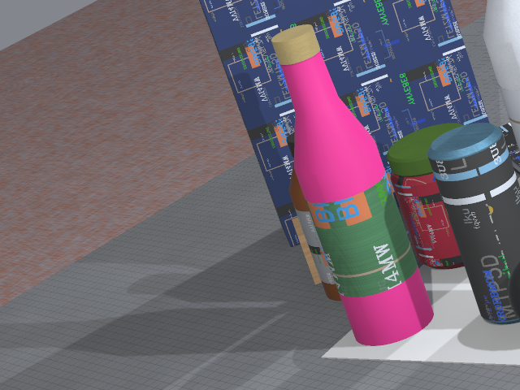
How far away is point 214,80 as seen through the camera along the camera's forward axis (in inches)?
198.62

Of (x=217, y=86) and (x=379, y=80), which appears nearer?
(x=379, y=80)

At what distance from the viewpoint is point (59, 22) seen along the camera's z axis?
6.334 metres

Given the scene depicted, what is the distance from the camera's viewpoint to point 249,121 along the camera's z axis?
1.569 m

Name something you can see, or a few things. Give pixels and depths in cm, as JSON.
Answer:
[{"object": "bottle", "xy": [351, 201], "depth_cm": 132.9}]

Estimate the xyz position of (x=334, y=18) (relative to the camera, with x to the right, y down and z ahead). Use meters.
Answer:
(0.060, -0.143, 1.552)

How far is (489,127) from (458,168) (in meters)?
0.041

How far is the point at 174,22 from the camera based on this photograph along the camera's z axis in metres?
5.793

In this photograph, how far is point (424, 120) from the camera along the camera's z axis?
5.208 feet

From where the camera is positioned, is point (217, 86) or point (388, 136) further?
point (217, 86)

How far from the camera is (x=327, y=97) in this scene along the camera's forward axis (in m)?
1.321

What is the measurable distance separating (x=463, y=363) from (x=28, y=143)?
388.1cm

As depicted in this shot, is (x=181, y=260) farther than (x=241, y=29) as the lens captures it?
Yes

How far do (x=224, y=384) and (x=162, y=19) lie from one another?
178.76 inches

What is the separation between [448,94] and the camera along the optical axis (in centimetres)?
158.3

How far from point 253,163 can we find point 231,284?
11.31 inches

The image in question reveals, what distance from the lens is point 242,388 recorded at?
1.383 meters

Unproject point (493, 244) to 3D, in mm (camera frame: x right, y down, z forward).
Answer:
(159, 34, 1303)
